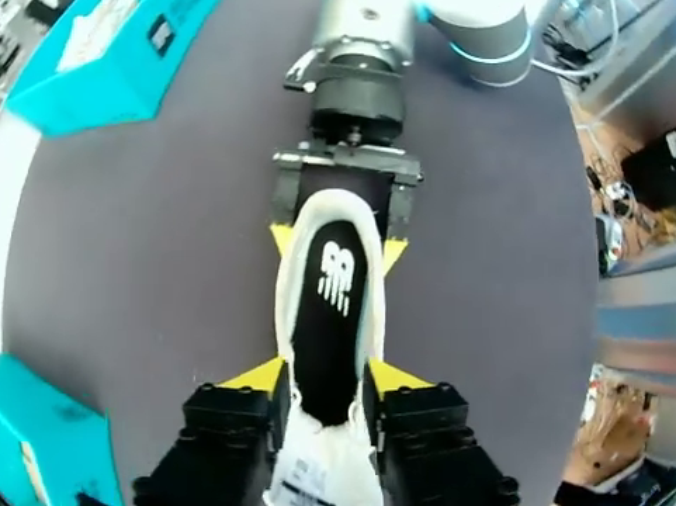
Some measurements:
Question: Are the camera and pixel (345, 7) less than 0.1 m apart? Return a boolean.
Answer: False

Question: What distance is pixel (184, 390) from the camera at, in metres?
Answer: 0.270 m.

Question: What's the depth to pixel (86, 295), in metres?
Answer: 0.282 m.

Question: Given 0.42 m, is pixel (370, 14) nearer the camera than that? Return a boolean.
Answer: True

Question: How far into the scene is pixel (179, 387), counting from the camera, in metres?
Answer: 0.270 m.

